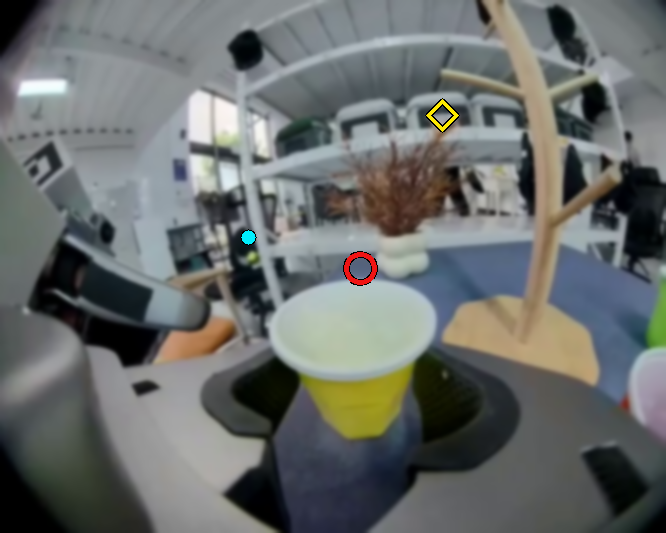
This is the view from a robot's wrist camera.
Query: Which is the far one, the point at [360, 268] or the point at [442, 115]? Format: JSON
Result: {"value": "point at [442, 115]"}
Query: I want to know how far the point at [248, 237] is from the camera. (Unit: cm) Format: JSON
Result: {"value_cm": 143.6}
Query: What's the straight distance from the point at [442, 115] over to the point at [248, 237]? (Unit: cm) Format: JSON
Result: {"value_cm": 152.2}
